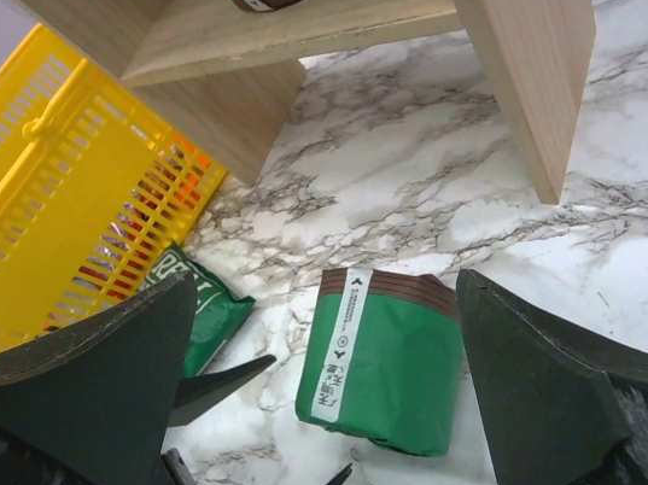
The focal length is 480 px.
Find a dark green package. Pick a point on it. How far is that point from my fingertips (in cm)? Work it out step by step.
Where the fingertips would meet: pixel (322, 283), depth ≈ 14.9 cm
Dark green package: pixel (380, 375), depth ≈ 29.9 cm
Forward = object depth - fingertip depth = 29.9 - 14.9 = 15.0 cm
Right of the fingertips ≈ 3.0 cm
Down from the fingertips ≈ 7.8 cm
Distance = √(forward² + right² + down²) = √(15.0² + 3.0² + 7.8²) = 17.2 cm
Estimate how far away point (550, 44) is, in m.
0.35
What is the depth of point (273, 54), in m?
0.35
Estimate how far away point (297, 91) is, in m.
0.69
